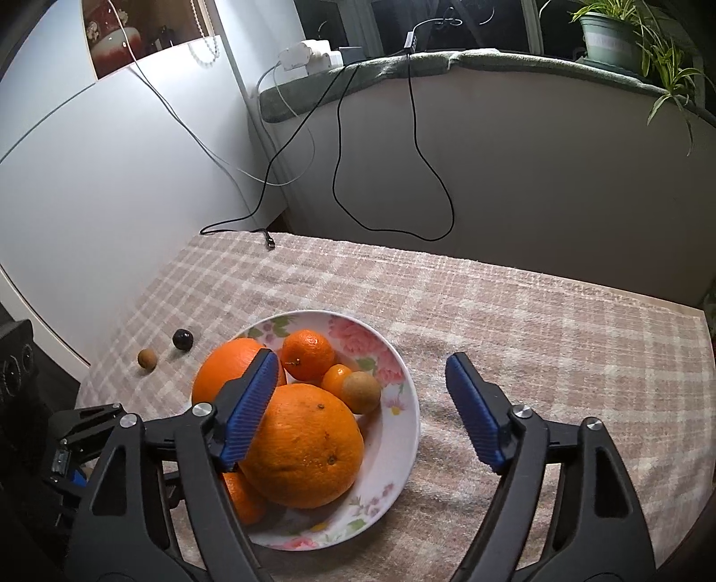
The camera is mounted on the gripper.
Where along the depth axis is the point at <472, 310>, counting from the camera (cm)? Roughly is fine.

approx. 22cm

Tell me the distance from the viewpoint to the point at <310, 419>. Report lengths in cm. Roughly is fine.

approx. 12cm

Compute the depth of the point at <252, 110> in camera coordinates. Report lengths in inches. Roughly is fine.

approx. 21in

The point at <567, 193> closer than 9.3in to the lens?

no

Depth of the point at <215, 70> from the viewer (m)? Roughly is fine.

approx. 0.41m

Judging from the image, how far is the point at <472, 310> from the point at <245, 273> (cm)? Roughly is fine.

approx. 27cm

